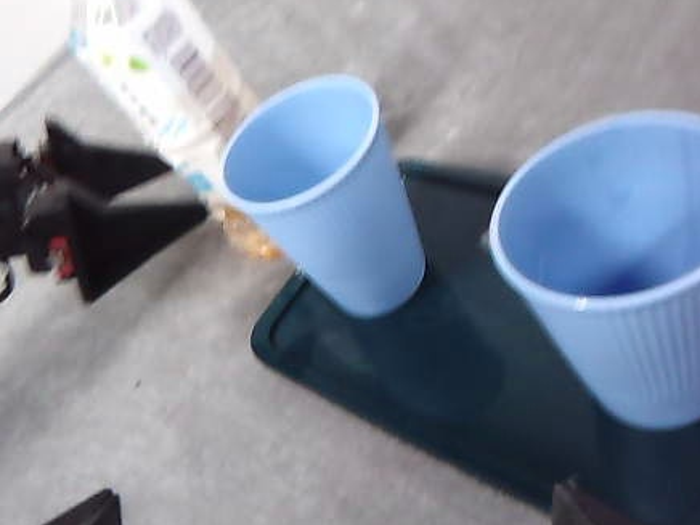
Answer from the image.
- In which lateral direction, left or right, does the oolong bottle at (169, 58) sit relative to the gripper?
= left
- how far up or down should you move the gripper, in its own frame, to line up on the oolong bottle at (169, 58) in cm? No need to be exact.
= 7 up
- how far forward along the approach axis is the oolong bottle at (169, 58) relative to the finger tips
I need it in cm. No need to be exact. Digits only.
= 29
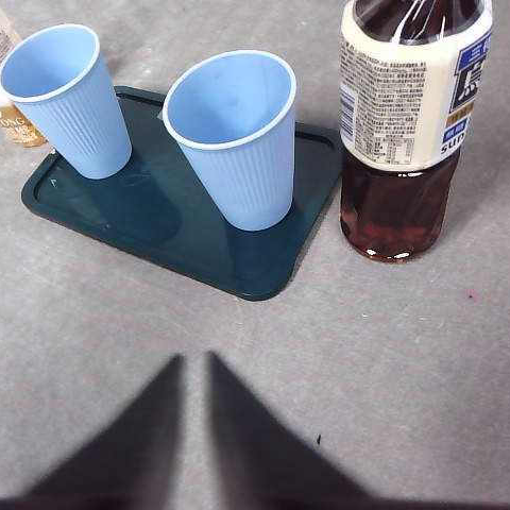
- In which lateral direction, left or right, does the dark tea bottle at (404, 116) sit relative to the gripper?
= right
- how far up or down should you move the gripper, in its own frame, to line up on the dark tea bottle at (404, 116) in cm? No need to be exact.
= 5 up
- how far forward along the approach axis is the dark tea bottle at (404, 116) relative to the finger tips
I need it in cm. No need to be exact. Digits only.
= 11
